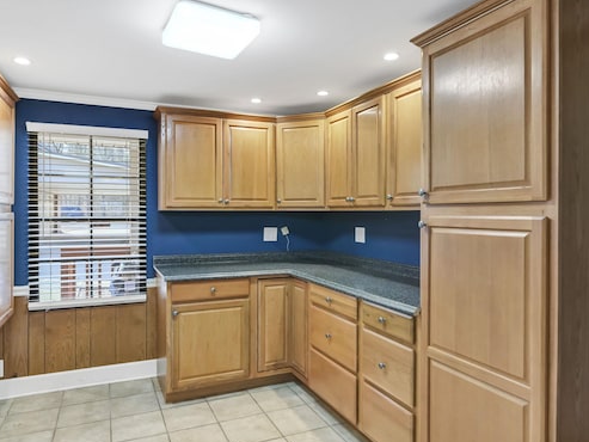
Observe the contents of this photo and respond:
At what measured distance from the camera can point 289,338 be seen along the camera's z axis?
3.24 metres

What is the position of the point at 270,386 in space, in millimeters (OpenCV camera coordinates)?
(-195, 1333, 3240)

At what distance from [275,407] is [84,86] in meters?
2.74

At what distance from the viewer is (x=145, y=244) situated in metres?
3.42

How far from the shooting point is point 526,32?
1.45m

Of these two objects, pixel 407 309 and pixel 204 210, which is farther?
pixel 204 210

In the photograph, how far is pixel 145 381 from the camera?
130 inches

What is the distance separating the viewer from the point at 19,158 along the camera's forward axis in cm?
303

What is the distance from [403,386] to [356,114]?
6.16 feet

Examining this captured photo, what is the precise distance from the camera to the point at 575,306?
4.64 feet

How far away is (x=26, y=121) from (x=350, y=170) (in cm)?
251

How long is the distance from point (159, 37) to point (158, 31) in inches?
2.9

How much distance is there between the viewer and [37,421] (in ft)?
8.66

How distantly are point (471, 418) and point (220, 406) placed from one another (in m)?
1.85

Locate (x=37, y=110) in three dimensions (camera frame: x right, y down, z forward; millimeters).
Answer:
(-2001, -860, 3080)

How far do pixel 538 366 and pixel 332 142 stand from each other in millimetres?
2296

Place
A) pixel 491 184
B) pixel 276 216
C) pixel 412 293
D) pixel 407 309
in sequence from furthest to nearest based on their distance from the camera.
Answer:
1. pixel 276 216
2. pixel 412 293
3. pixel 407 309
4. pixel 491 184

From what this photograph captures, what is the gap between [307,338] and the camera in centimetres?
301

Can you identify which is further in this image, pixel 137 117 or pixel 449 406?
pixel 137 117

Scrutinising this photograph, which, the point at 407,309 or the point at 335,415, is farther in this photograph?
the point at 335,415

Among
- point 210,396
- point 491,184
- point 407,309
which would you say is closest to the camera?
point 491,184

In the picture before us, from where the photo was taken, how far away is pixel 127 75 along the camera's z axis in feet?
9.05

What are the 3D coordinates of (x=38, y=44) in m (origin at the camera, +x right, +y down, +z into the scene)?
(-1.45, -1.00, 2.24)
